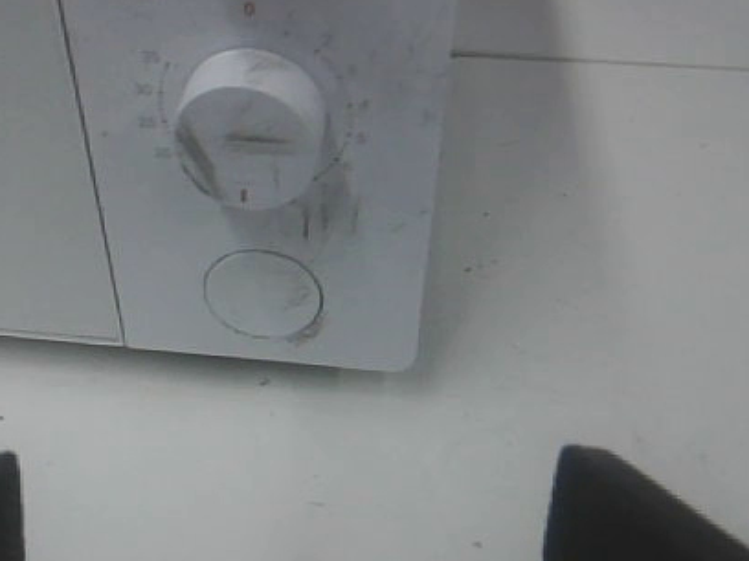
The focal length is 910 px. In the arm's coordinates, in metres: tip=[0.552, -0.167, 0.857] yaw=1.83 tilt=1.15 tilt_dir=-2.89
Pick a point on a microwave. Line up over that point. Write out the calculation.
Microwave: at (127, 110)
Spot straight below the gripper: below the image
Gap right in the image ≈ -0.038 m
Gap up in the image ≈ 0.134 m
Image right, in the arm's axes = (cos(yaw), sin(yaw)) = (cos(1.83), sin(1.83)) = (-0.256, 0.967)
Image up, in the arm's axes = (-sin(yaw), cos(yaw)) = (-0.967, -0.256)
Move = gap right · image right + gap up · image up = -0.038 · (-0.256, 0.967) + 0.134 · (-0.967, -0.256) = (-0.120, -0.071) m
Target = tip + move = (0.552, -0.167) + (-0.120, -0.071) = (0.432, -0.238) m
Distance to move = √((-0.120)² + (-0.071)²) = 0.139 m
Already lined up (within 0.02 m)? 0.139 ≥ 0.02, so no
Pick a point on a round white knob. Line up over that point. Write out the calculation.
Round white knob: at (250, 121)
Spot straight below the gripper: below the image
Gap right in the image ≈ -0.006 m
Gap up in the image ≈ 0.113 m
Image right, in the arm's axes = (cos(yaw), sin(yaw)) = (cos(1.83), sin(1.83)) = (-0.256, 0.967)
Image up, in the arm's axes = (-sin(yaw), cos(yaw)) = (-0.967, -0.256)
Move = gap right · image right + gap up · image up = -0.006 · (-0.256, 0.967) + 0.113 · (-0.967, -0.256) = (-0.108, -0.035) m
Target = tip + move = (0.552, -0.167) + (-0.108, -0.035) = (0.444, -0.202) m
Distance to move = √((-0.108)² + (-0.035)²) = 0.114 m
Already lined up (within 0.02 m)? 0.114 ≥ 0.02, so no
